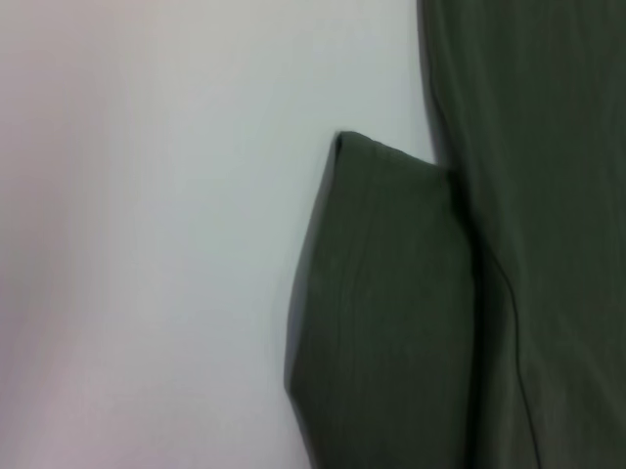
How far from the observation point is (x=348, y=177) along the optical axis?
330 millimetres

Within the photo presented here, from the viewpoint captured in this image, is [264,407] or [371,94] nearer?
[264,407]

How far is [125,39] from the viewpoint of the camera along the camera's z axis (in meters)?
0.294

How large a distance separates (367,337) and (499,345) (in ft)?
0.277

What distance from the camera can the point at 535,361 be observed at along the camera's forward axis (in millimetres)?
336

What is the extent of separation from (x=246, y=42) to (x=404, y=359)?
19.0 cm

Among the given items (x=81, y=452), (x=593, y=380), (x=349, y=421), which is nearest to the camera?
(x=81, y=452)

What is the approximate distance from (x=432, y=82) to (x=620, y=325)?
0.195 metres

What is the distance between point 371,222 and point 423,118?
0.305 ft

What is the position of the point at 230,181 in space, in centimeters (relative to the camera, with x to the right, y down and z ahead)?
(-3.7, -2.8, 29.2)

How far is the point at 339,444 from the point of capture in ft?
0.897

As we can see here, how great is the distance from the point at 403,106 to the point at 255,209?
135 mm

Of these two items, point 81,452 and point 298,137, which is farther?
point 298,137

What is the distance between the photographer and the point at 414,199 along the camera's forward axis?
0.347 metres

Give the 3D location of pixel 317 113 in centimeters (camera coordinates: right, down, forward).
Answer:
(0.6, -7.1, 33.6)

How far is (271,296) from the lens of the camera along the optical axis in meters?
0.279

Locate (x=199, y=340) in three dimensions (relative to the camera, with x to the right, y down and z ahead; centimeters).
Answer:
(-4.5, 4.3, 25.4)

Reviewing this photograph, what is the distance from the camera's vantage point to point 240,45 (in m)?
0.327

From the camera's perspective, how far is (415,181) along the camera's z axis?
1.153ft

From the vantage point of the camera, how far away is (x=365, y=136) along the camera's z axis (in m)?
0.347

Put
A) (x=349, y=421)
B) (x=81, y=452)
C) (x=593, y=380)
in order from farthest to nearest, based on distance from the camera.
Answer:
(x=593, y=380) > (x=349, y=421) > (x=81, y=452)

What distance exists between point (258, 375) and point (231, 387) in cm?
1.4

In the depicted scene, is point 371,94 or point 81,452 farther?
point 371,94
